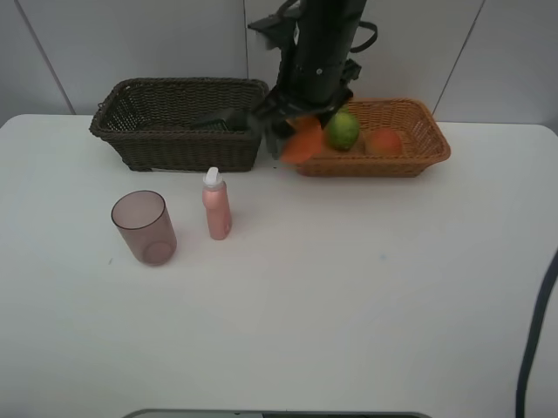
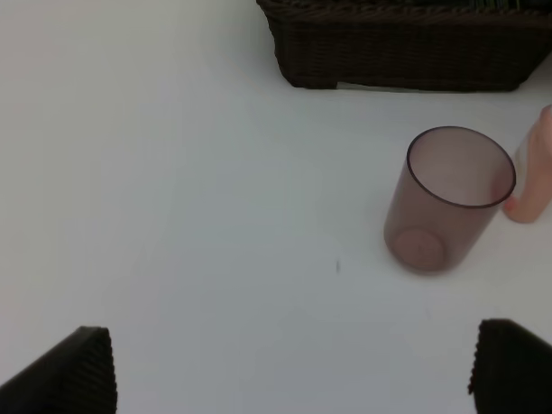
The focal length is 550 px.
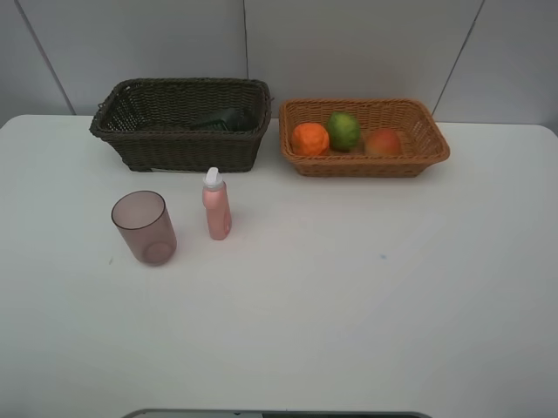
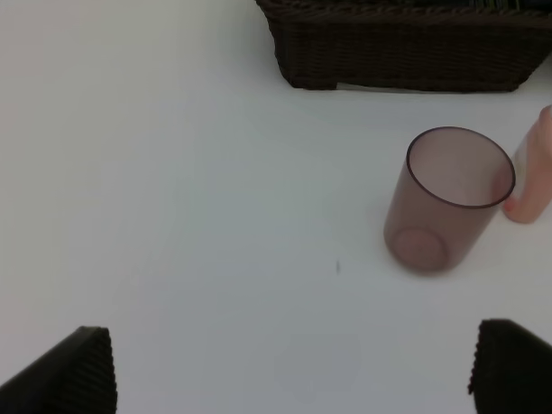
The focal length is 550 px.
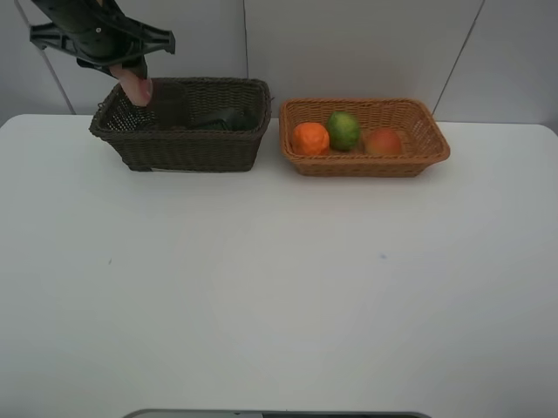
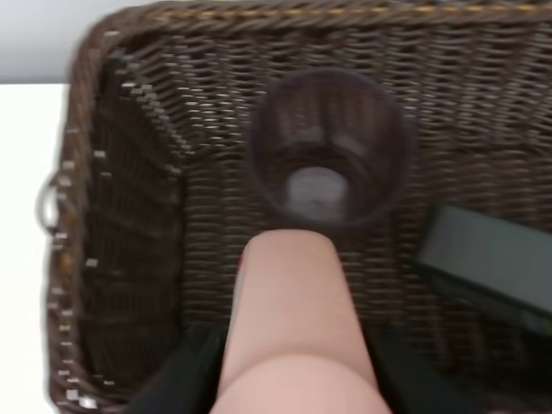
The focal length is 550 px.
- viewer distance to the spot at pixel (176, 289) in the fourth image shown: 16.5 inches
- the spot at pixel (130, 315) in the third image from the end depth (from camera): 15.9 inches
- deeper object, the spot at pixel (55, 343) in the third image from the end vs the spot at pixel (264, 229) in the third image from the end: the spot at pixel (264, 229) in the third image from the end
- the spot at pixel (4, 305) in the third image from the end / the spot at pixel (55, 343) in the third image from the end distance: 2.1 inches
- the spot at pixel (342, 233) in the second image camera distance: 18.0 inches
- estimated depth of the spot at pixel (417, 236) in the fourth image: 15.8 inches
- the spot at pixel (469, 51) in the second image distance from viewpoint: 19.8 inches
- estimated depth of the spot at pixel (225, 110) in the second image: 21.3 inches
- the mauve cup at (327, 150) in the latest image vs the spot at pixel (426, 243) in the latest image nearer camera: the spot at pixel (426, 243) in the latest image
